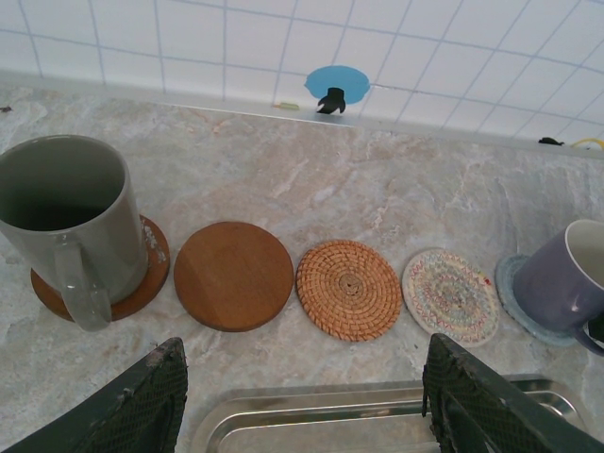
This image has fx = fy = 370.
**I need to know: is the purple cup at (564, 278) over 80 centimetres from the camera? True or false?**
False.

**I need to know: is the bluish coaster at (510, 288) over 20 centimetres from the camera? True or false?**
True.

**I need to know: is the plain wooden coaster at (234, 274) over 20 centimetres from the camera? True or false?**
True.

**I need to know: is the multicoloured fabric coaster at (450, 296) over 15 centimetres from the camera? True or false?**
True.

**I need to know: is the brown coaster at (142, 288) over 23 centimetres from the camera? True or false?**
True.

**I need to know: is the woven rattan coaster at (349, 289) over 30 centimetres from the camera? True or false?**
True.

